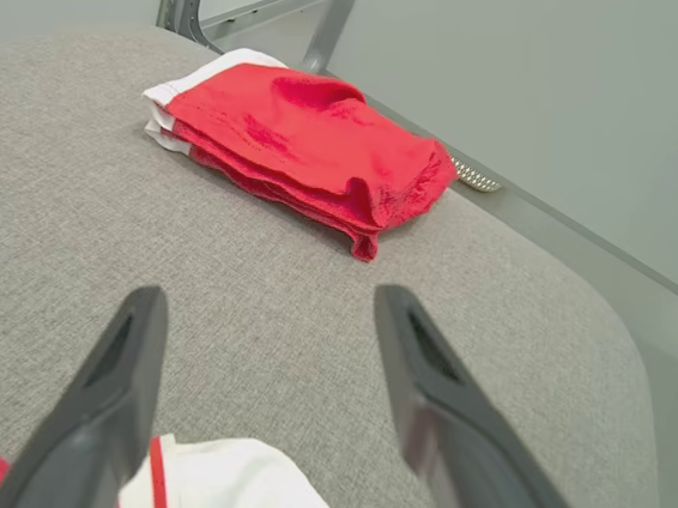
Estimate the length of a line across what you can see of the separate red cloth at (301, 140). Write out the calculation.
Physical size ≈ 16.2 cm
Opposite edges: (192, 77), (423, 211)
Size in the image = √((423 - 192)² + (211 - 77)²) = 267 px
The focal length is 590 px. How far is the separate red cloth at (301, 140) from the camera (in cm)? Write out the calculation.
Distance = focal length × physical size / size in the image = 590 × 16.2 / 267 = 35.8 cm
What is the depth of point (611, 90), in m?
0.952
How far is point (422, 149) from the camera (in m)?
0.376
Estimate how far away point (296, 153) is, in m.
0.338
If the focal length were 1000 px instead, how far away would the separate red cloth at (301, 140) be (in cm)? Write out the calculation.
Distance = focal length × physical size / size in the image = 1000 × 16.2 / 267 = 60.7 cm
